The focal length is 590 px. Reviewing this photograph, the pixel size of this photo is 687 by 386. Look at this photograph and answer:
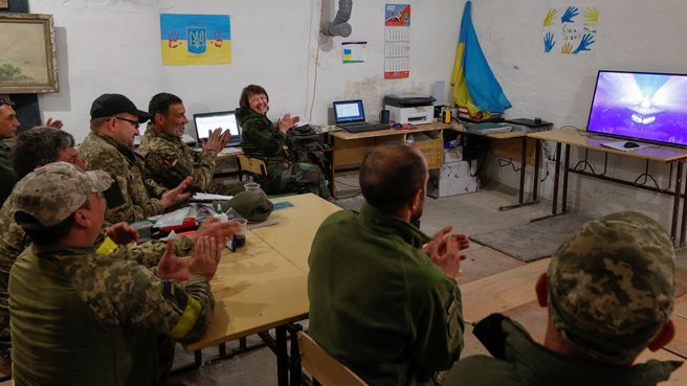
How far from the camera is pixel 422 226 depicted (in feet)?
17.1

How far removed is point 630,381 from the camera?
0.89m

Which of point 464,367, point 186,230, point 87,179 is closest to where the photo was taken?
point 464,367

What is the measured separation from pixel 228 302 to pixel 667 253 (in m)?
1.43

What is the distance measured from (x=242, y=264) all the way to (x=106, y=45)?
10.9ft

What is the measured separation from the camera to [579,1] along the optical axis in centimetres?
533

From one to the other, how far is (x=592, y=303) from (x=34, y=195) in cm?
131

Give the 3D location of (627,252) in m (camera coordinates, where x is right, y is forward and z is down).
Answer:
(0.42, 0.86, 0.09)

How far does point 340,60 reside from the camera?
5995 mm

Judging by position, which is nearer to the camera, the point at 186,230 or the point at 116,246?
the point at 116,246

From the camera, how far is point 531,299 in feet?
11.2

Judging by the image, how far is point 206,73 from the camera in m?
5.29

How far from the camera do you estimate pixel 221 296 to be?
2019 millimetres

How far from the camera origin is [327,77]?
19.6ft

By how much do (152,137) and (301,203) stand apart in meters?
1.00

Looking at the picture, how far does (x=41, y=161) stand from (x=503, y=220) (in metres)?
4.04

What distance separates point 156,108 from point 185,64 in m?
1.93

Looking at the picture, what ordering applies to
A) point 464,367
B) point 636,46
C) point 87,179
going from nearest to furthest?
1. point 464,367
2. point 87,179
3. point 636,46

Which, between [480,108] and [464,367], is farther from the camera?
[480,108]

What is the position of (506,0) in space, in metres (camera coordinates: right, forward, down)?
(1.69, 6.08, -2.00)

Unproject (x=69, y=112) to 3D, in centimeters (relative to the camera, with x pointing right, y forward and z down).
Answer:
(-221, 478, -65)

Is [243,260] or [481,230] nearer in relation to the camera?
[243,260]

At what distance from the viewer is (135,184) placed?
2916 mm
